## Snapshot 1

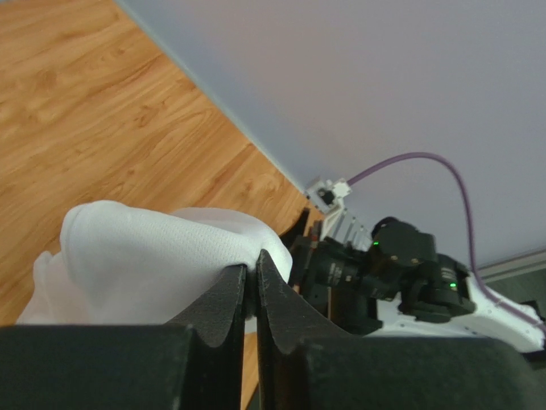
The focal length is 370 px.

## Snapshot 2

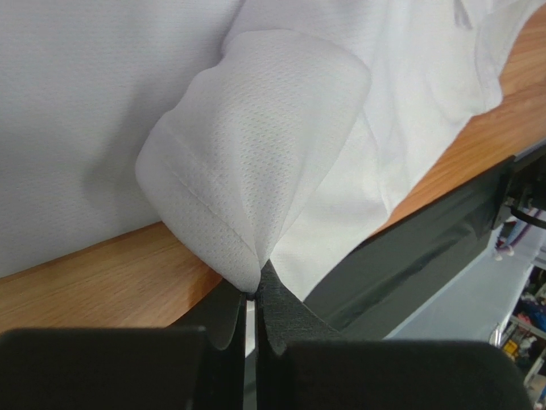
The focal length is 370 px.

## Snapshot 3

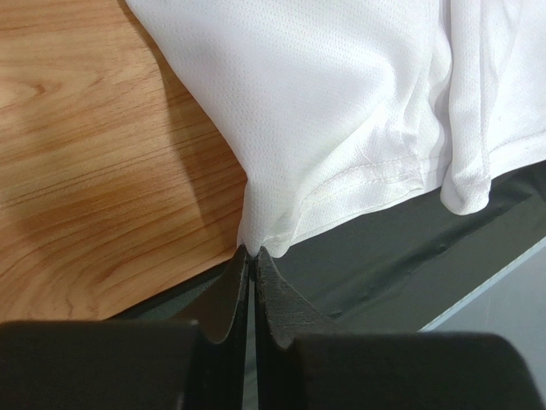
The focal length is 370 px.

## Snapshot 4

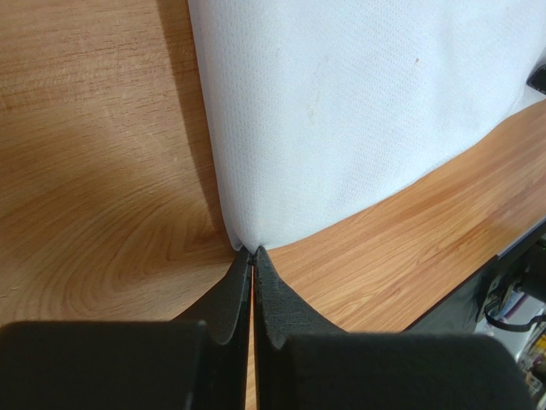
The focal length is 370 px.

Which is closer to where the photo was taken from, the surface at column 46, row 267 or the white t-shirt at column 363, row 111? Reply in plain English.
For the surface at column 46, row 267 versus the white t-shirt at column 363, row 111, closer to the camera is the surface at column 46, row 267.
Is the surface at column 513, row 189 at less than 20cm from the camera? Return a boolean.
false
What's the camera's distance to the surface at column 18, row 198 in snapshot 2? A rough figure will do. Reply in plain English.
The depth of the surface at column 18, row 198 in snapshot 2 is 10cm.
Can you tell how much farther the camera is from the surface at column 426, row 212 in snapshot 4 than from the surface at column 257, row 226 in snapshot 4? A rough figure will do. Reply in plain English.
Behind the surface at column 257, row 226 in snapshot 4, at a greater camera distance, sits the surface at column 426, row 212 in snapshot 4, by 10cm.
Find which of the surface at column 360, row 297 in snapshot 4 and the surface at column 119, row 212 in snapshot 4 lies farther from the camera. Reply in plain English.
Of the two, the surface at column 360, row 297 in snapshot 4 and the surface at column 119, row 212 in snapshot 4, the farther is the surface at column 360, row 297 in snapshot 4.
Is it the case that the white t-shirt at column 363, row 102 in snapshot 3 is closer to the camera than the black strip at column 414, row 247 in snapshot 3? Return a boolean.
true
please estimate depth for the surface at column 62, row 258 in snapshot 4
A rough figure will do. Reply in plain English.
Along the camera's viewing axis, the surface at column 62, row 258 in snapshot 4 is 10cm out.
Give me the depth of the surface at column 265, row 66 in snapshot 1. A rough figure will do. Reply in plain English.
The picture puts the surface at column 265, row 66 in snapshot 1 at a depth of 72cm.
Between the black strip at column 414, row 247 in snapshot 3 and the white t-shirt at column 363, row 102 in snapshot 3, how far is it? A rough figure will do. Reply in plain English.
The black strip at column 414, row 247 in snapshot 3 lies at a distance from the white t-shirt at column 363, row 102 in snapshot 3 of about 11cm.
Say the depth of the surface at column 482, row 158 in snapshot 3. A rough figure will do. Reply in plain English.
Along the camera's viewing axis, the surface at column 482, row 158 in snapshot 3 is 18cm out.
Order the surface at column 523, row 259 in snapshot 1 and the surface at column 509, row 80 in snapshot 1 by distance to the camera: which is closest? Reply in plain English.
Between the surface at column 523, row 259 in snapshot 1 and the surface at column 509, row 80 in snapshot 1, the one that comes first in depth is the surface at column 509, row 80 in snapshot 1.
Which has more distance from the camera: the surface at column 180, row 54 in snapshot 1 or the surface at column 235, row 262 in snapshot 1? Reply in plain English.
Checking the surface at column 235, row 262 in snapshot 1 against the surface at column 180, row 54 in snapshot 1, the farther from the camera turns out to be the surface at column 180, row 54 in snapshot 1.
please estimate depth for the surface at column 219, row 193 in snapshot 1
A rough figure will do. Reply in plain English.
The range from the camera to the surface at column 219, row 193 in snapshot 1 is 68cm.
